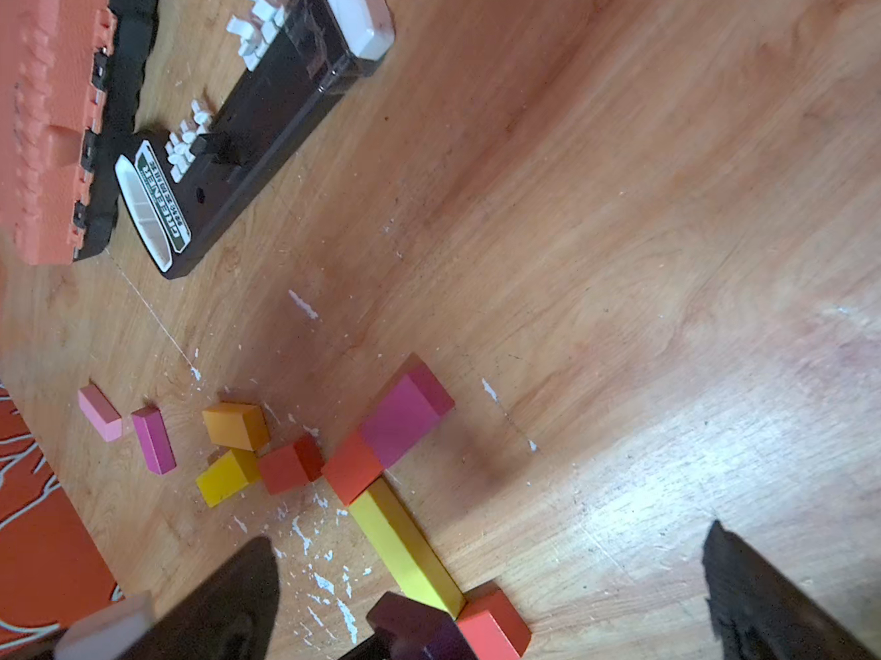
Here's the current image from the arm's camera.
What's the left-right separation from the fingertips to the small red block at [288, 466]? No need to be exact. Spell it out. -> left by fifteen centimetres
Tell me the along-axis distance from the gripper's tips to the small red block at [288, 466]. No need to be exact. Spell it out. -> eighteen centimetres
